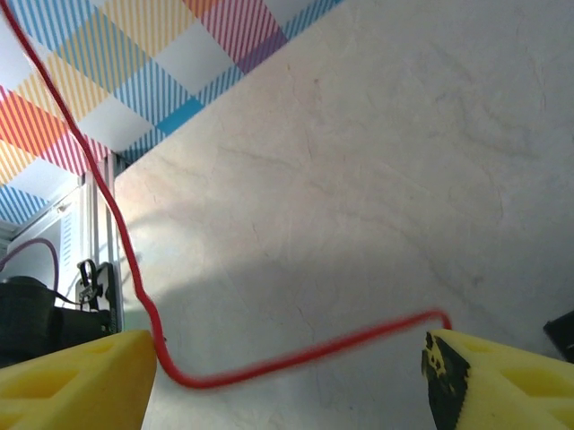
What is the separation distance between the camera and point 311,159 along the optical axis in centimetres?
39.1

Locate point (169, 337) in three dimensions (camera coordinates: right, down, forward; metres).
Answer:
(-0.128, 0.137, 0.397)

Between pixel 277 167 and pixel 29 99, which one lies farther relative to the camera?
pixel 29 99

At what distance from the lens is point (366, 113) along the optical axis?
14.87 inches

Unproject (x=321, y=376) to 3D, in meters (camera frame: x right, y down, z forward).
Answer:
(0.033, 0.137, 0.299)

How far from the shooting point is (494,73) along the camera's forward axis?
12.72 inches

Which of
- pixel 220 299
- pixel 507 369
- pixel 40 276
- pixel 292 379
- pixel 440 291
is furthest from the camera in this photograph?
pixel 40 276

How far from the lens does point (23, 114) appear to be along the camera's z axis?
512 millimetres

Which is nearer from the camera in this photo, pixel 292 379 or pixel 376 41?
pixel 292 379

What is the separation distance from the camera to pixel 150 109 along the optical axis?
1.875 feet

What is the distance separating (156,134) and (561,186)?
1.868 ft

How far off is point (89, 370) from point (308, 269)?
282 millimetres

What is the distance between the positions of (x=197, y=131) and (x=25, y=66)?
0.771 ft

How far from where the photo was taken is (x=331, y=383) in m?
0.294

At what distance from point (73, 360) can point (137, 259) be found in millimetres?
430

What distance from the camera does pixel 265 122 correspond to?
45.0 centimetres

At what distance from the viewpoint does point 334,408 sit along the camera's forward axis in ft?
0.935
